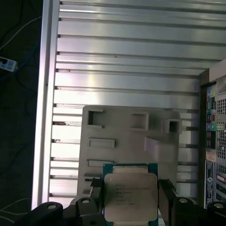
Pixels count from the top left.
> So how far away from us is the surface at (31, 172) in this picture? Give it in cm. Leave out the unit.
122.7
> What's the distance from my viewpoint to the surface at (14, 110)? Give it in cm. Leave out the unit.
124.1
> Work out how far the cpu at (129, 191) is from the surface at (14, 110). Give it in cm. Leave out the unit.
128.3
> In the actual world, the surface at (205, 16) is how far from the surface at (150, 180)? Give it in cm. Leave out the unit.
44.3
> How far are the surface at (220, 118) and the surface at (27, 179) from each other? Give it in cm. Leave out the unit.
124.0
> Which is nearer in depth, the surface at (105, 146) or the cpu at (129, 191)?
cpu at (129, 191)
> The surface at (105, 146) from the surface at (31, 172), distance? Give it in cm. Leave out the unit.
102.7
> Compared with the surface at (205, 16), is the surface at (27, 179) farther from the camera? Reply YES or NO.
YES
